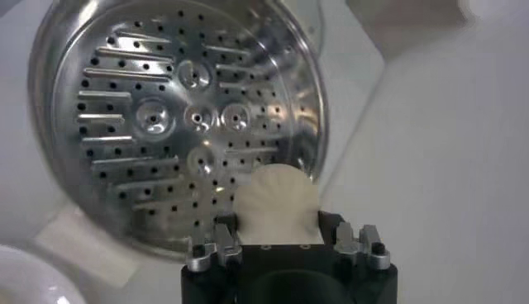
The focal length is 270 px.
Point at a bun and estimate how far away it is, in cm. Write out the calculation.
Position in the image: (277, 205)
Edges: (233, 204), (318, 204)
Size in pixels = 318 - 233 = 85 px
Physical size ≈ 7.1 cm
Depth = focal length · physical size / size in pixels = 270 · 7.1 / 85 = 22.6 cm
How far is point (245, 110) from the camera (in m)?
0.365
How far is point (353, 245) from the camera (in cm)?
16.0
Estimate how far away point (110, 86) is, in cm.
28.3
